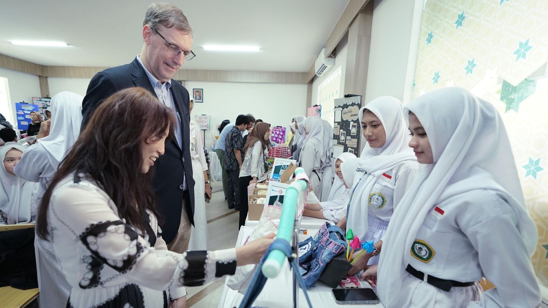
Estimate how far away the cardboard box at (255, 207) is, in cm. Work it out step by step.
Opposite edges: (257, 195), (254, 221)
Actual span ≈ 19.0 cm
Apparent span = √((257 − 254)² + (221 − 195)²) = 26 px
Focal length ≈ 230 px
Distance from the camera = focal length × actual span ÷ apparent span = 230 × 19.0 ÷ 26 = 168.1 cm
